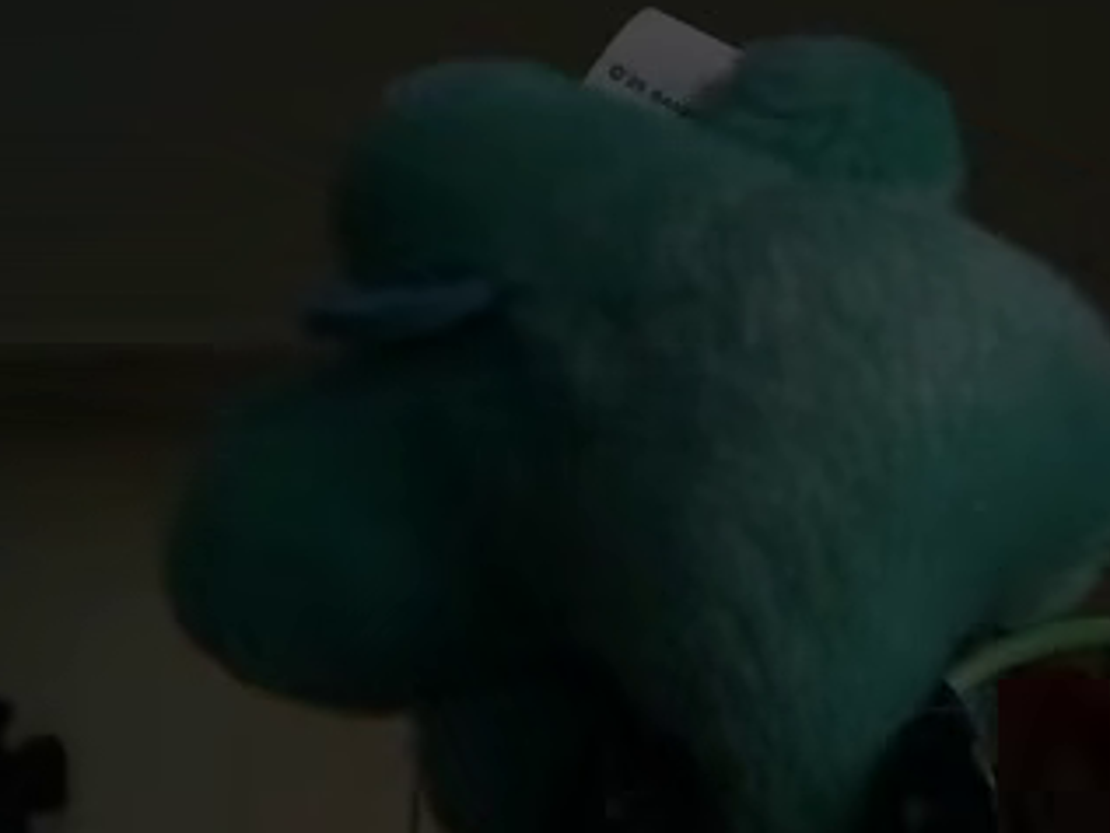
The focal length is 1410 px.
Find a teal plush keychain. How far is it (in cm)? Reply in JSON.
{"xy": [681, 414], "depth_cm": 8.8}
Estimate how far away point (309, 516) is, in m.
0.107
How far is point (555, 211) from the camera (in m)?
0.103
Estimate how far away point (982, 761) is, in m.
0.085
